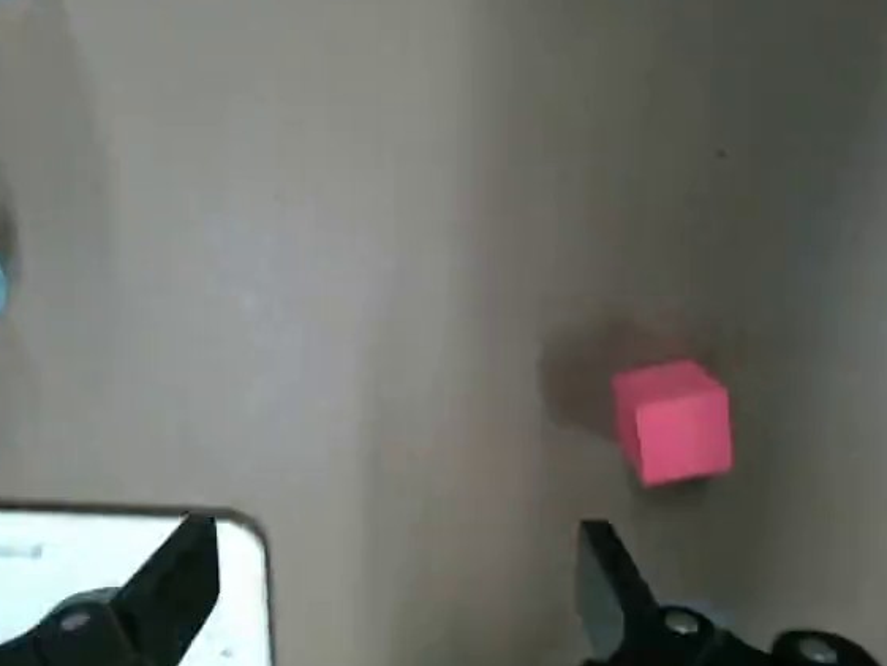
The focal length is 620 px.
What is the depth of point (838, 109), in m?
0.408
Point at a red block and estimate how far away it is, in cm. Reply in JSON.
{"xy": [672, 408], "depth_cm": 40.5}
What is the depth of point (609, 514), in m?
0.497
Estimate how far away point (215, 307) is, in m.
0.446
